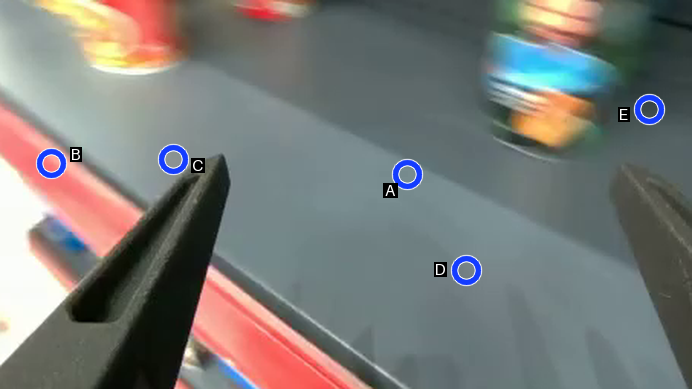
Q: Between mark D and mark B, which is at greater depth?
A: Mark B.
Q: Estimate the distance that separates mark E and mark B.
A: 45.4 cm.
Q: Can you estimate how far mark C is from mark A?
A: 16.2 cm.
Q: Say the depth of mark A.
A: 33.5 cm.
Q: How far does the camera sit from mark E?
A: 37.1 cm.
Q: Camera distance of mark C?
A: 35.8 cm.
